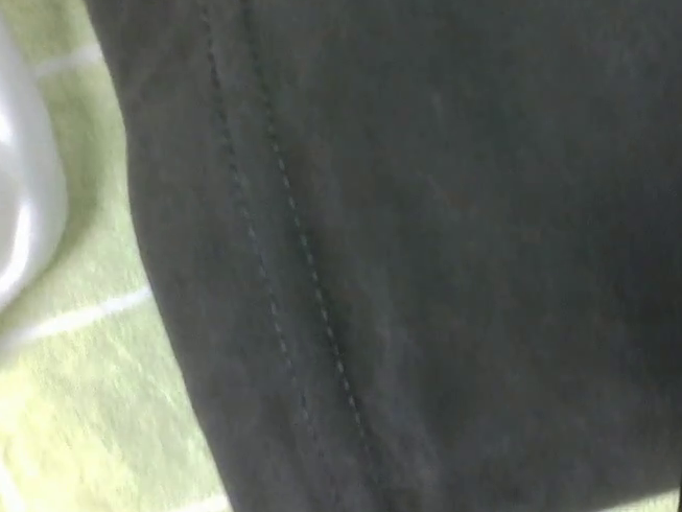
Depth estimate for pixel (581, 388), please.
Roughly 15.9 cm from the viewpoint.
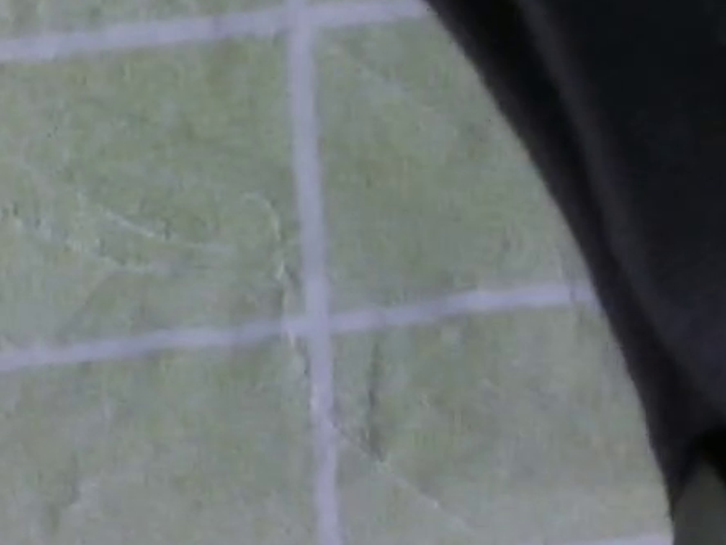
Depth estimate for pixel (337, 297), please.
Roughly 18.1 cm from the viewpoint.
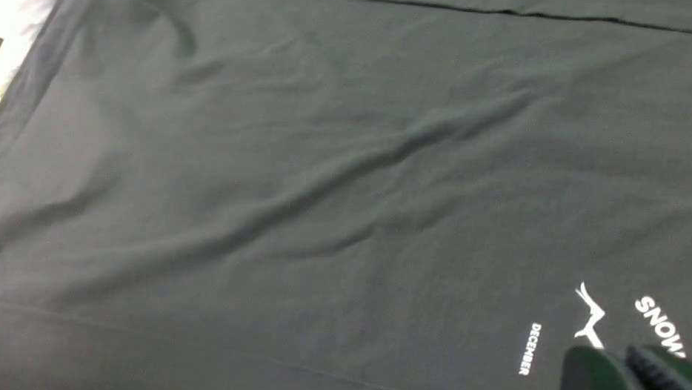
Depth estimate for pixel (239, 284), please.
Roughly 40.3 cm from the viewpoint.
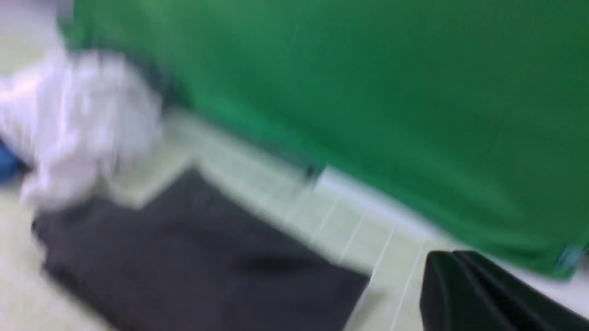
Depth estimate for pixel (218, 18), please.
Roughly 70.2 cm from the viewpoint.
